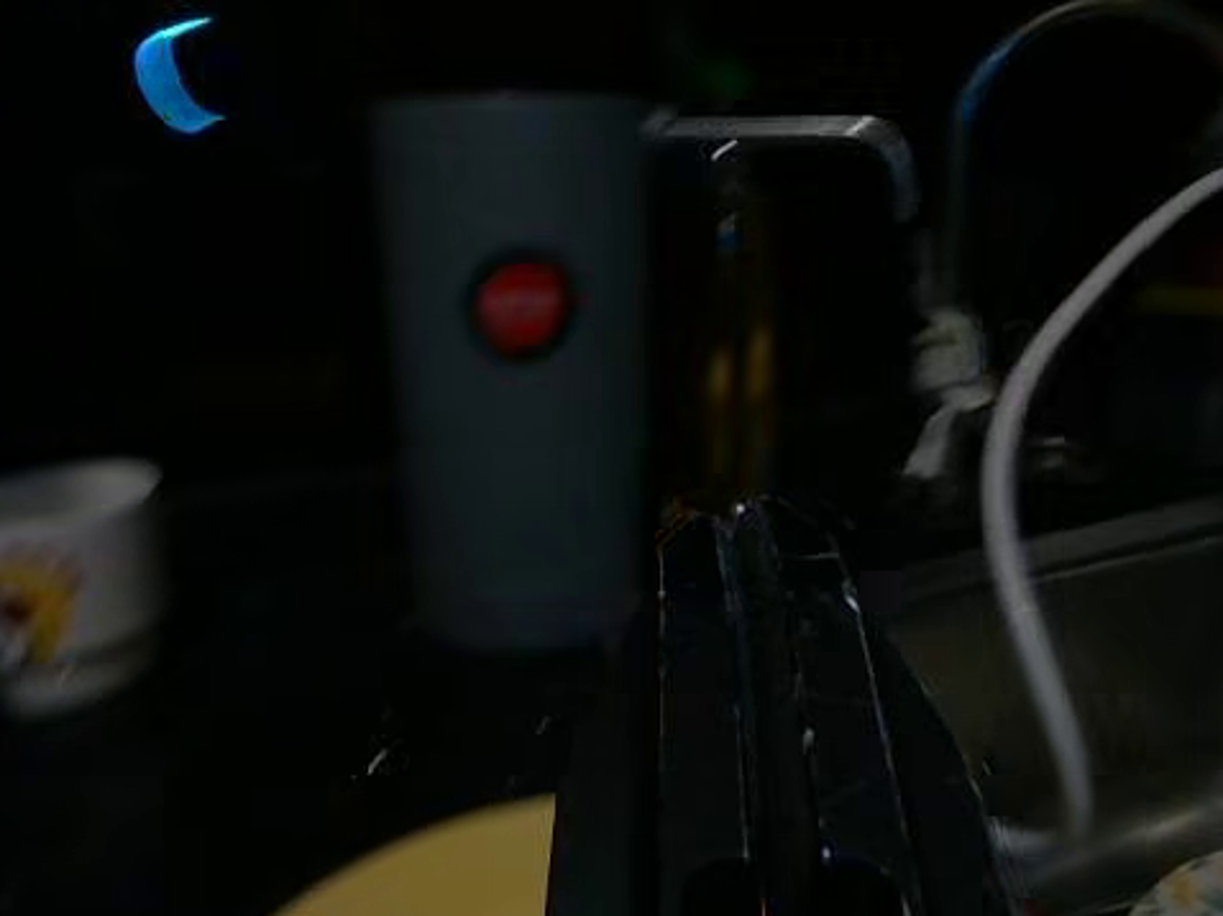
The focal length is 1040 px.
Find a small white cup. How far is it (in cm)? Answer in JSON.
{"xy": [42, 576], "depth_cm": 39.8}
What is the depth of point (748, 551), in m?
0.094
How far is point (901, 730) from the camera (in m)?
0.076
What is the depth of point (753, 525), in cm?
9.6
